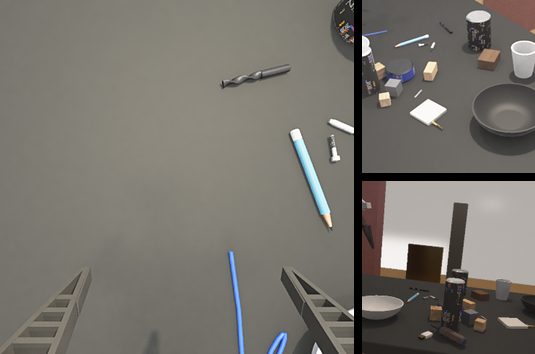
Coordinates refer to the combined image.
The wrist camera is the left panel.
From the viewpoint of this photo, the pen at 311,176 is 35 cm away.
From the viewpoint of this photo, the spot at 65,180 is 30 cm away.
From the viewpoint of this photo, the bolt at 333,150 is 37 cm away.
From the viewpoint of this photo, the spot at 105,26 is 34 cm away.
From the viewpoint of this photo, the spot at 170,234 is 32 cm away.
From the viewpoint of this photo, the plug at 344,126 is 37 cm away.
